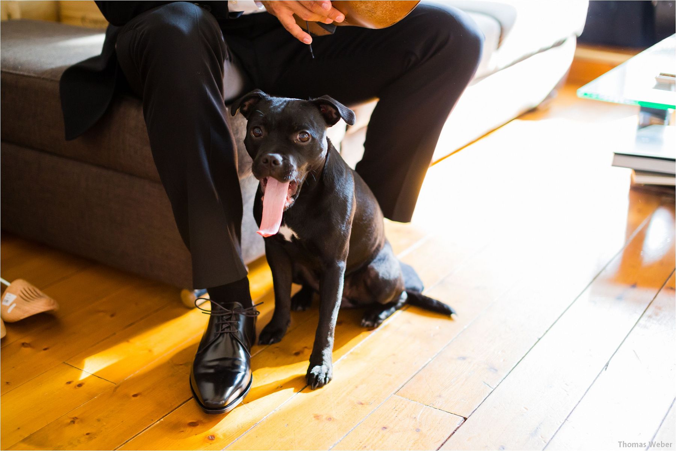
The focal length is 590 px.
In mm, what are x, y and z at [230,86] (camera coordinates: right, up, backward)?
(-284, 368, -1574)

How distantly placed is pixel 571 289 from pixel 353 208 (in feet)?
2.62

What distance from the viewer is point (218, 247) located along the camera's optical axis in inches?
52.7

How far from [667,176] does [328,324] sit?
176 centimetres

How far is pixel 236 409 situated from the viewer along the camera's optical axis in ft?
4.20

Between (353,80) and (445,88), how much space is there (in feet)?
0.83

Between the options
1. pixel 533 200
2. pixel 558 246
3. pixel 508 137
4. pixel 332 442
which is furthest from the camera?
pixel 508 137

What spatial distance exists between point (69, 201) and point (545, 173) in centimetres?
202

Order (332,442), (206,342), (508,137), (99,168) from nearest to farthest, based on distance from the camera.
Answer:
(332,442) → (206,342) → (99,168) → (508,137)

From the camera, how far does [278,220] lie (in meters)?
1.26

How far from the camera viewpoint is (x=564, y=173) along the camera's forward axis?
275 centimetres

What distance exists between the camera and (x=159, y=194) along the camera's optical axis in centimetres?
160

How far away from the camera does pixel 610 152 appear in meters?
3.01

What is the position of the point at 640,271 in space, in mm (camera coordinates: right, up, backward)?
(960, -145, -1888)

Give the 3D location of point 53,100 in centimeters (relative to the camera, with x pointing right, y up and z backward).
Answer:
(-80, 35, -167)

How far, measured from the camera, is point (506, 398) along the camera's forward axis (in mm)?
1316

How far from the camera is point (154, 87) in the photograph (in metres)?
1.31

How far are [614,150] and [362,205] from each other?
1.42 m

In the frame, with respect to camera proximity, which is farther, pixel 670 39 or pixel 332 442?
pixel 670 39

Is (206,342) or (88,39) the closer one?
(206,342)

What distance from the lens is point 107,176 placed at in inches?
65.9

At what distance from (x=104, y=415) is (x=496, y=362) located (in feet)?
2.96

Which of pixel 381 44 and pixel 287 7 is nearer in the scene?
pixel 287 7
